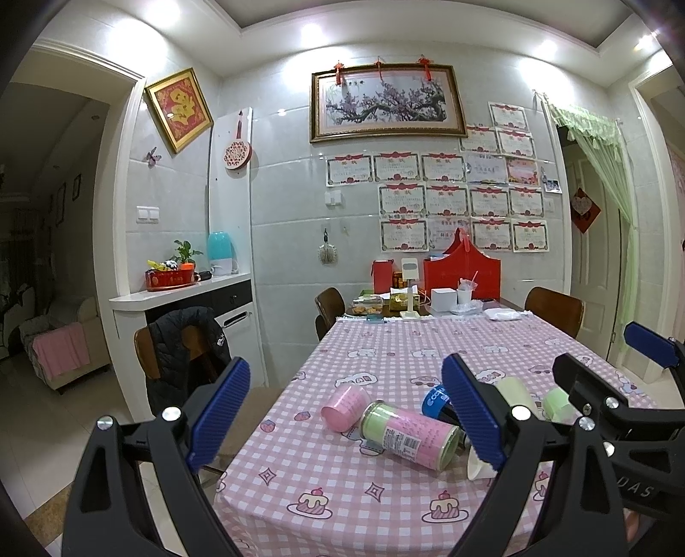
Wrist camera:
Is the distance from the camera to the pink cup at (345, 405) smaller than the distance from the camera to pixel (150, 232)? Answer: Yep
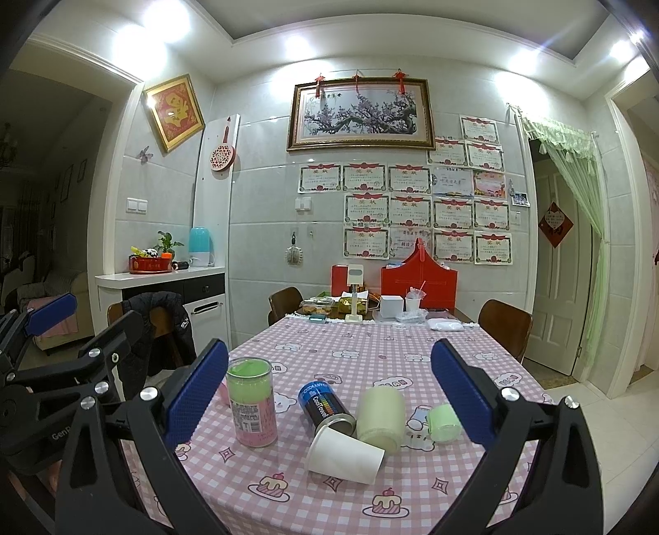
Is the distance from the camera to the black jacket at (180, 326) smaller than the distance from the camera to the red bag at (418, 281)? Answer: Yep
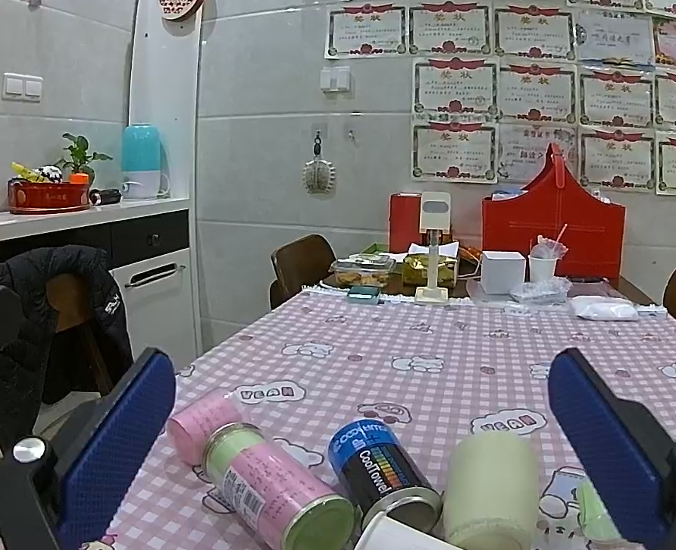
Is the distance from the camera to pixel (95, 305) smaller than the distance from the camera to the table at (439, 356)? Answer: Nope
